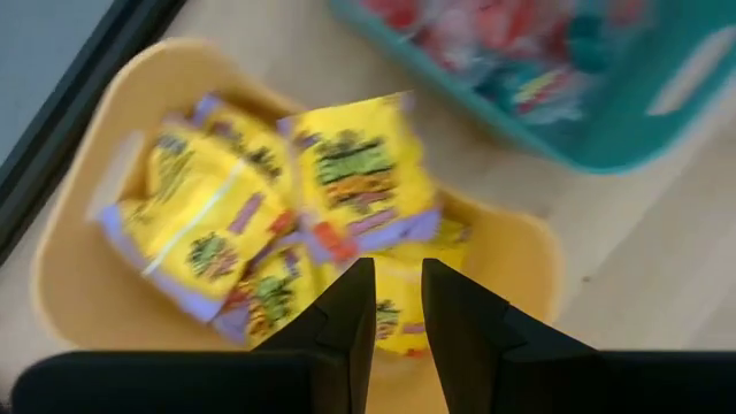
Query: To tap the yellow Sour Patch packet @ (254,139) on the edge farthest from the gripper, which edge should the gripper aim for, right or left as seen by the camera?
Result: Left.
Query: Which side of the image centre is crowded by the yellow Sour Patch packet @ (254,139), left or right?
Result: Left.
